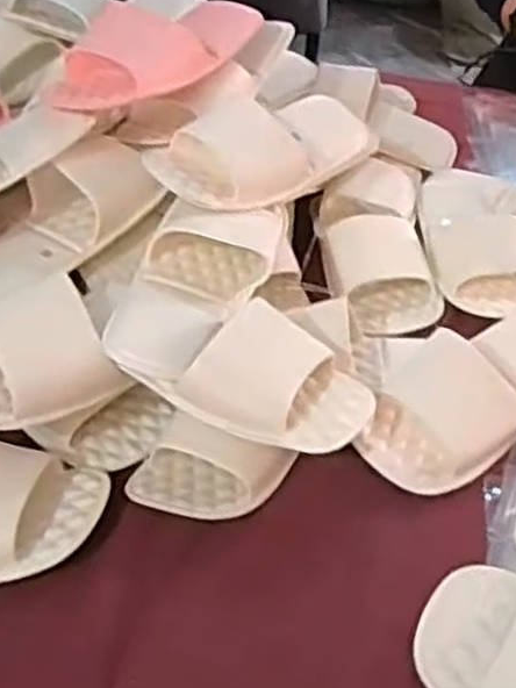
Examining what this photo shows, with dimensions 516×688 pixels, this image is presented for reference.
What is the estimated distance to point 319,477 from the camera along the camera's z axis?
65.8cm

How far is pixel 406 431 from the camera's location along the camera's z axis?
672 millimetres

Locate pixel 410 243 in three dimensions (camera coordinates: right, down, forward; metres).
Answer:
(0.147, -0.097, 0.808)

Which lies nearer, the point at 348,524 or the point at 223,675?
the point at 223,675

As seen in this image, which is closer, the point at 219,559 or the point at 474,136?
the point at 219,559

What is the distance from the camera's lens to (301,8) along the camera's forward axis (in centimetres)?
175.0

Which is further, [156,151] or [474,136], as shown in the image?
[474,136]

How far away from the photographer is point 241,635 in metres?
0.590

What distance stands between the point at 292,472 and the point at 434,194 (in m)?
0.435

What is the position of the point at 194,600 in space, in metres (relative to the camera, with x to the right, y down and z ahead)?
(-0.039, 0.168, 0.610)

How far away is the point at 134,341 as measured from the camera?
0.662m

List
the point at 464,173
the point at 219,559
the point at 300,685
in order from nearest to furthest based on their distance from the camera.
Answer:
1. the point at 300,685
2. the point at 219,559
3. the point at 464,173

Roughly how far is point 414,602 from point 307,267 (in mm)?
361

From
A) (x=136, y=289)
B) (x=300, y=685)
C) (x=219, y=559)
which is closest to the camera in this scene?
(x=300, y=685)

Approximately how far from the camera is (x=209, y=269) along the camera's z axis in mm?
733

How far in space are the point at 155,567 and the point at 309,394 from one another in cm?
16.0

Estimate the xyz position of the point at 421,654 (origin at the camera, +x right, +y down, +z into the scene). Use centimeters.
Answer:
(10.1, 18.6, 54.3)

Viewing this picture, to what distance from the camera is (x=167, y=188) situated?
2.415 feet

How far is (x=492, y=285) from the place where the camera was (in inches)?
32.37

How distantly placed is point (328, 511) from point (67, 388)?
21.0cm

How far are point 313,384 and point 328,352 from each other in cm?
2.6

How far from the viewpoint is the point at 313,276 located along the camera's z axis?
33.53 inches

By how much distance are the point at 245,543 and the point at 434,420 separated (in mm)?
172
